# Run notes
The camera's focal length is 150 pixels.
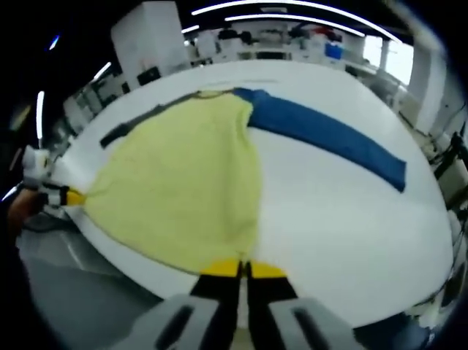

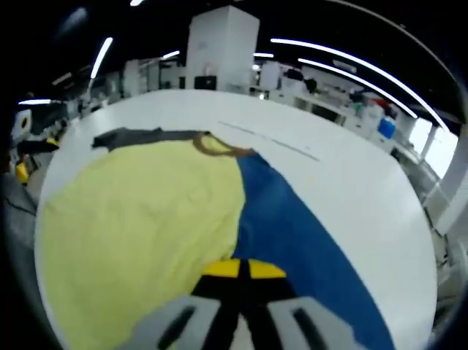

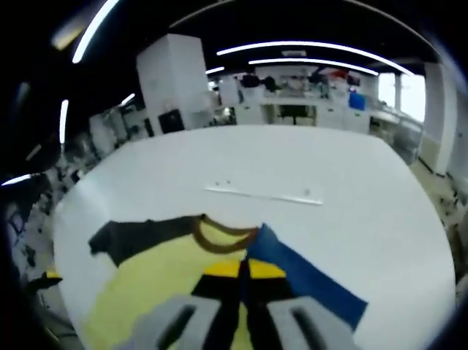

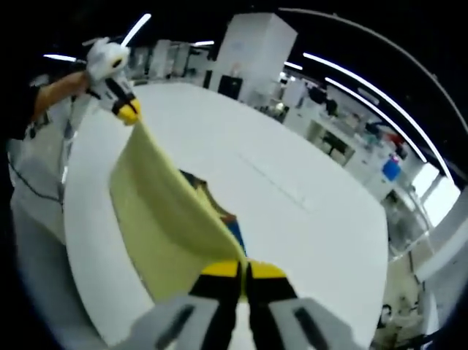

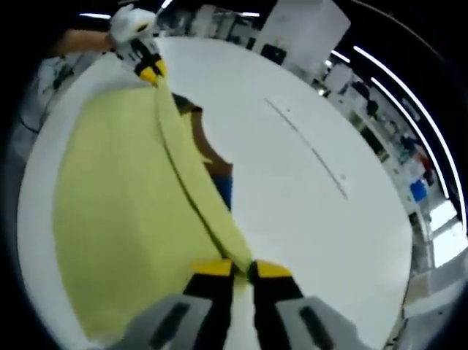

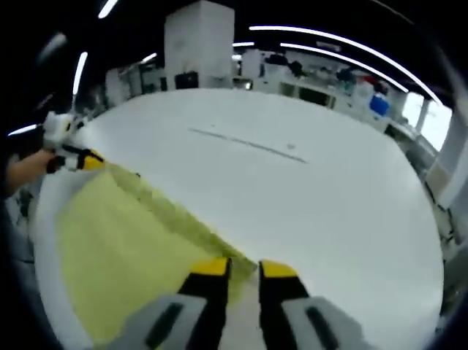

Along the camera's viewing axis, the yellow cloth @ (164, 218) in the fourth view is 16.7 cm out.
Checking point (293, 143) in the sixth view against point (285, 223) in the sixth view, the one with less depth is point (285, 223) in the sixth view.
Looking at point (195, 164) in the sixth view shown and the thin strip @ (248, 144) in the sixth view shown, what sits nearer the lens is point (195, 164) in the sixth view shown.
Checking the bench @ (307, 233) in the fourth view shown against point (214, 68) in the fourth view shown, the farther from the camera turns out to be point (214, 68) in the fourth view shown.
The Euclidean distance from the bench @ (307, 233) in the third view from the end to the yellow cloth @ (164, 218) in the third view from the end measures 33.9 cm.
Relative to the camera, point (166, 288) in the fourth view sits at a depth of 14.9 cm.
